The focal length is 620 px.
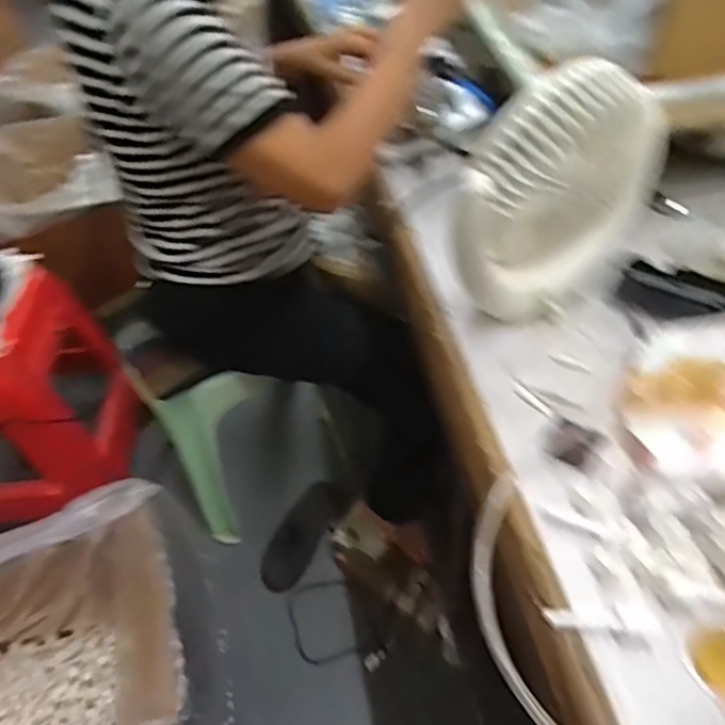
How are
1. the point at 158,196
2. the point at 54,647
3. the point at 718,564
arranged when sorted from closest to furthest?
the point at 718,564 < the point at 158,196 < the point at 54,647

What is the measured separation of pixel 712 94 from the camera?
0.57m

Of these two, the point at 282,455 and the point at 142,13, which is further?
the point at 282,455

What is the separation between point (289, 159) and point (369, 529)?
28.33 inches

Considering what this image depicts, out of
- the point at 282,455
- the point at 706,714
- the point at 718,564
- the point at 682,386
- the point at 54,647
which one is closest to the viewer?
the point at 706,714

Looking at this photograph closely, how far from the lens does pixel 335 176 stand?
671 millimetres

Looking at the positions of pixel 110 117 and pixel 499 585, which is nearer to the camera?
pixel 499 585

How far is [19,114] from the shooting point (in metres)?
1.63

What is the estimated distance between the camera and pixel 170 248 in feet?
2.66

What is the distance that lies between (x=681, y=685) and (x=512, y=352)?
0.934 feet

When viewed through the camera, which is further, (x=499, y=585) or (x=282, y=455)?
(x=282, y=455)

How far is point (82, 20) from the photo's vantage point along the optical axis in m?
0.59

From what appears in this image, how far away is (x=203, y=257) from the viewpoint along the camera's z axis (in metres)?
0.81

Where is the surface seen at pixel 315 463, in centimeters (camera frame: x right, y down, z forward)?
(-10.7, 22.7, 140.8)

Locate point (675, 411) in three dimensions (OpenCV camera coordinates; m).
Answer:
(0.234, 0.036, 0.468)

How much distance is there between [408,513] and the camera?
110.7 cm

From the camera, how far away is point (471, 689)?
98.4 cm

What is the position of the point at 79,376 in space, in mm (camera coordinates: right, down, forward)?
(-634, 32, 1398)

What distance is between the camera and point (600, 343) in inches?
21.98

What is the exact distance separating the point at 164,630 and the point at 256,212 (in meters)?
0.52

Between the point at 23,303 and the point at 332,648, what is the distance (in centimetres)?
79.9

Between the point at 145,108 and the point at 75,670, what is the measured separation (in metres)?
0.85

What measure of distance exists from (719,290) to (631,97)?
0.20m
